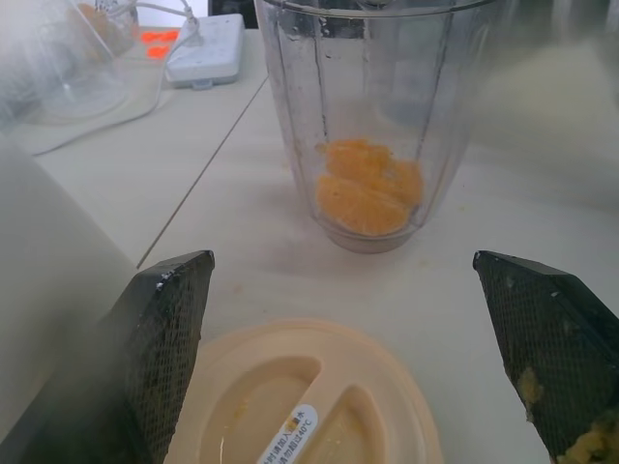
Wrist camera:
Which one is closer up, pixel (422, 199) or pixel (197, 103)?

pixel (422, 199)

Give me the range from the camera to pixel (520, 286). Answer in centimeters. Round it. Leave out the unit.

8

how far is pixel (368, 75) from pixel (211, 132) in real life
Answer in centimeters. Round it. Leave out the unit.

27

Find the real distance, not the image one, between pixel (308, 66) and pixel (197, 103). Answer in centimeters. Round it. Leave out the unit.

31

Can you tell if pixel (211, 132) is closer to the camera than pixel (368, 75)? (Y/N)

N

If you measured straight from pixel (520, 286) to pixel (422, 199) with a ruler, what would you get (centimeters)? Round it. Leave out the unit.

16

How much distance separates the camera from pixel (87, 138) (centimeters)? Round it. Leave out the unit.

40

